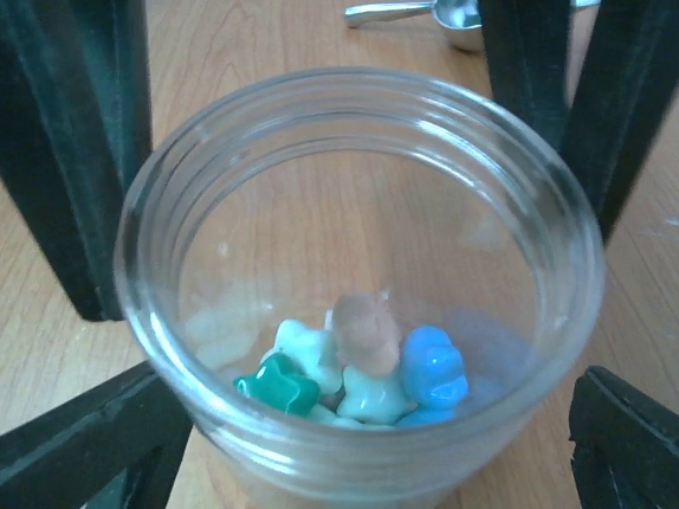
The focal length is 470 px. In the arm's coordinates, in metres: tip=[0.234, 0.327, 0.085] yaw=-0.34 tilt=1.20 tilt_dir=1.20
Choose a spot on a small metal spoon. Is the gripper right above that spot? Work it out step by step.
Small metal spoon: pixel (466, 0)
Spot straight below the gripper: (373, 431)
Gap right in the picture: about 0.062 m
Gap up in the picture: about 0.308 m
Picture right, in the arm's axes = (cos(yaw), sin(yaw)) = (cos(-0.34), sin(-0.34)) = (0.943, -0.333)
Picture up, in the arm's axes = (-sin(yaw), cos(yaw)) = (0.333, 0.943)
Move = gap right * picture right + gap up * picture up = 0.062 * (0.943, -0.333) + 0.308 * (0.333, 0.943) = (0.161, 0.270) m
Goal = tip + move = (0.234, 0.327) + (0.161, 0.270) = (0.395, 0.597) m
Distance to move = sqrt(0.161^2 + 0.270^2) = 0.314 m
Lined up (within 0.02 m)? 0.314 >= 0.02, so no
